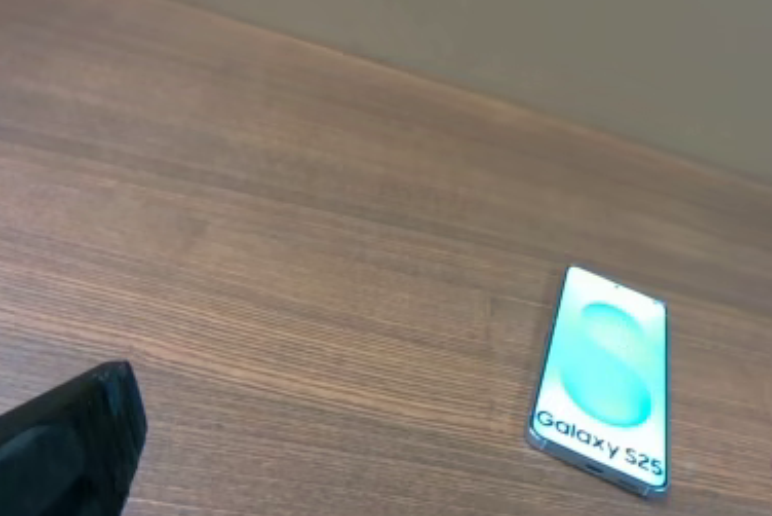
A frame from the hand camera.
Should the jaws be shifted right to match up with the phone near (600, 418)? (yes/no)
yes
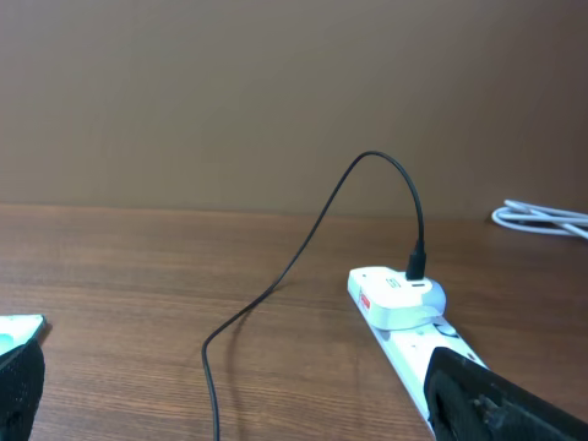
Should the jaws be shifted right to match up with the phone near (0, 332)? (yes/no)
no
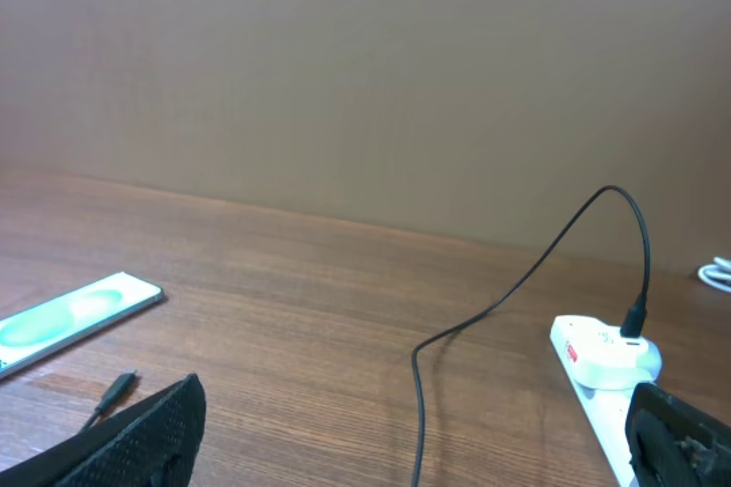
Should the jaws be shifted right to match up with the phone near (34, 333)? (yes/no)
no
